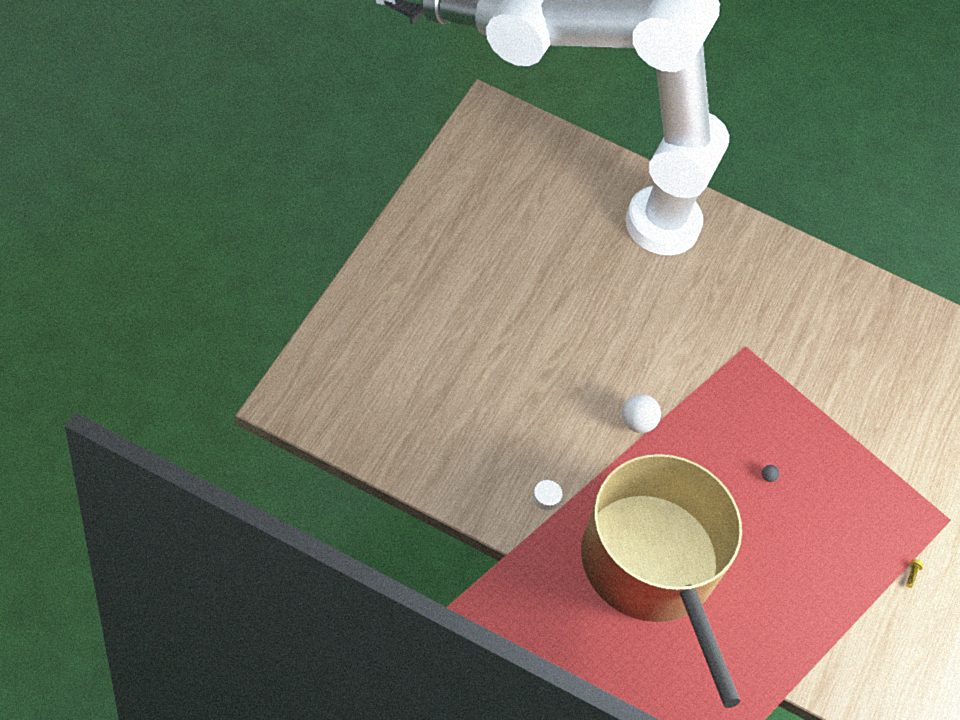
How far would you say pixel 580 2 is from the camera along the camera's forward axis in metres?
2.17

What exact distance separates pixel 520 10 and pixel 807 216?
1.47 meters

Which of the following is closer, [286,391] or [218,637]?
[218,637]

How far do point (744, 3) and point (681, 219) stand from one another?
159.4cm

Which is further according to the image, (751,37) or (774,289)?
(751,37)

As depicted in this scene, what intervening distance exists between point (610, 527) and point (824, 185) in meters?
1.62

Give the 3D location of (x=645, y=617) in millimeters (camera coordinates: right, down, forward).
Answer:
(224, 349, 2078)

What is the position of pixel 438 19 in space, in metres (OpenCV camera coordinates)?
(-0.062, -0.506, 2.283)

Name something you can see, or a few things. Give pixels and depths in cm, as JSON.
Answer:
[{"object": "cap", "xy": [547, 495], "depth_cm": 215.6}, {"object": "ball", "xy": [641, 413], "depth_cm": 220.6}]

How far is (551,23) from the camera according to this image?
2.18m

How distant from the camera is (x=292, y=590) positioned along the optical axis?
5.527 feet

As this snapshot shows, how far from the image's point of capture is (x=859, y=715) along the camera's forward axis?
6.747ft

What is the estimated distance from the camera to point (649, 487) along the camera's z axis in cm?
216.9

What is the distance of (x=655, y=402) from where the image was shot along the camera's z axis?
87.50 inches

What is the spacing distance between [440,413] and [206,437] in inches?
34.31

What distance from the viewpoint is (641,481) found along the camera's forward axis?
2152 mm

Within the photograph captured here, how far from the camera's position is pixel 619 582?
2030 mm

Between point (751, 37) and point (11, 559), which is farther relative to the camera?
point (751, 37)
